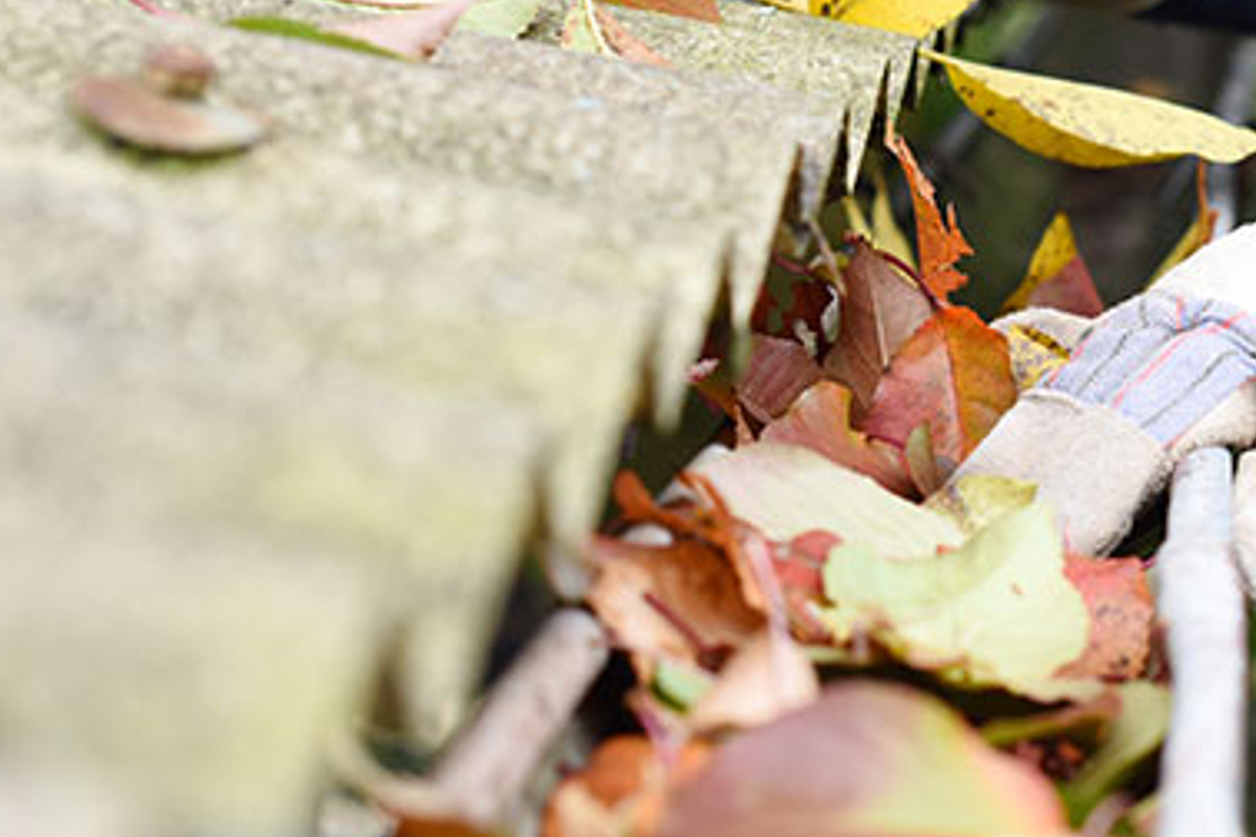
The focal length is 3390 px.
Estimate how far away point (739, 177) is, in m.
0.809
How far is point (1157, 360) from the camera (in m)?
0.909
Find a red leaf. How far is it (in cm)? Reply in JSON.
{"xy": [855, 805], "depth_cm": 71.5}
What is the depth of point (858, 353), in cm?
95.6
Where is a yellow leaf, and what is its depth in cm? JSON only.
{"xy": [1108, 121], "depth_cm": 98.9}
